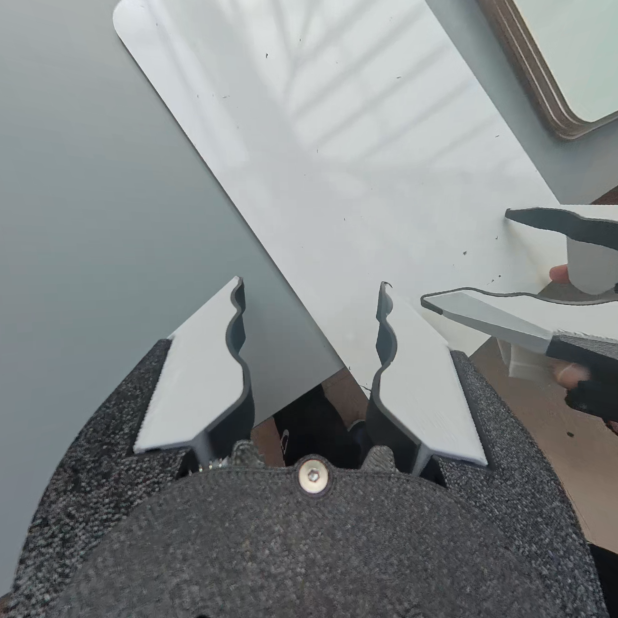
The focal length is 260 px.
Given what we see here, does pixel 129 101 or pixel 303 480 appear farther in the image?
pixel 129 101

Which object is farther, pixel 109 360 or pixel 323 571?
pixel 109 360

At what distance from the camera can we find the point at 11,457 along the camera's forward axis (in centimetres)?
12.7

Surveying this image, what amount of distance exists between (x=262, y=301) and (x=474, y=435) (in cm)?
12.6

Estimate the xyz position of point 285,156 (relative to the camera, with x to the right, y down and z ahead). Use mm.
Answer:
(-16, -103, 176)

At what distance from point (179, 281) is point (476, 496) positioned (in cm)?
15.9

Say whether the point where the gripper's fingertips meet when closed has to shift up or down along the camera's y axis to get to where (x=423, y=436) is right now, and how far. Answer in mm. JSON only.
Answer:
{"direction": "down", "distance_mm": 45}

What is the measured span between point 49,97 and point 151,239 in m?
0.100

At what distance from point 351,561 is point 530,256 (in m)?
0.252

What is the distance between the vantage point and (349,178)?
0.603 ft

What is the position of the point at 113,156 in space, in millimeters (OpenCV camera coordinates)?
(-116, -90, 154)

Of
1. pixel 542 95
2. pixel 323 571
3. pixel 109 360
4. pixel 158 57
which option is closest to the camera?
pixel 323 571

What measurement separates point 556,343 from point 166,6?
301 mm

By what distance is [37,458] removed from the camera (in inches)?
5.10

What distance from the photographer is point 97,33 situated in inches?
6.29

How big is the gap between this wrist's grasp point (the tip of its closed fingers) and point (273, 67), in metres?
0.159

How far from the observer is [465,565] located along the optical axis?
0.041 meters

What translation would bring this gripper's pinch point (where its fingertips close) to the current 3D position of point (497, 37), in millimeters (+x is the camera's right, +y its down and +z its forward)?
(166, -224, 75)

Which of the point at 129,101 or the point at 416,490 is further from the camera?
the point at 129,101

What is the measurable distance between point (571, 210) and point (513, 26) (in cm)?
18.1

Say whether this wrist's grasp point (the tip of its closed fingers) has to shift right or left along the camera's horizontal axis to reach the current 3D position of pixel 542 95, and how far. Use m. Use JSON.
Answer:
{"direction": "right", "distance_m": 0.197}

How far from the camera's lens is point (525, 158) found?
21.8cm

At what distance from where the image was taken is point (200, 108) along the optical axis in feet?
0.550

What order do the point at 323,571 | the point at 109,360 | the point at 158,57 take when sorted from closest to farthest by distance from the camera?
1. the point at 323,571
2. the point at 109,360
3. the point at 158,57

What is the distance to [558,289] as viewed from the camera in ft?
0.669

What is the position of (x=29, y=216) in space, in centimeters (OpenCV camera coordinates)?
(-15.2, -5.0, 14.1)

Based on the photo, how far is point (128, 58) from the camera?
162 millimetres
